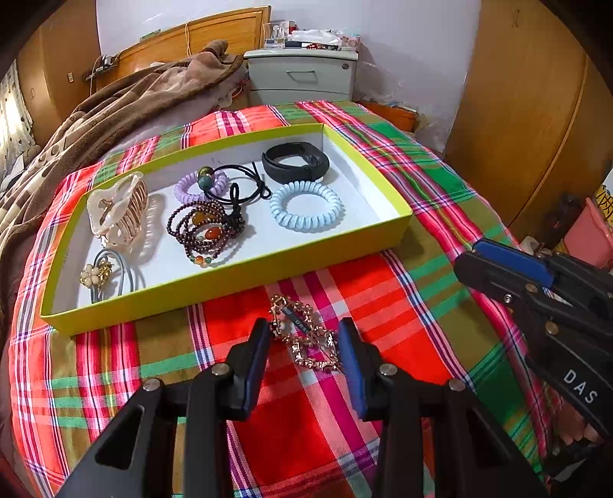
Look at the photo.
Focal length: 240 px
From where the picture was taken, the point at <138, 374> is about 0.107 m away.
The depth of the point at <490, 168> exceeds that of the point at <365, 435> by 0.606 m.
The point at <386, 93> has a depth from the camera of 0.851 m.
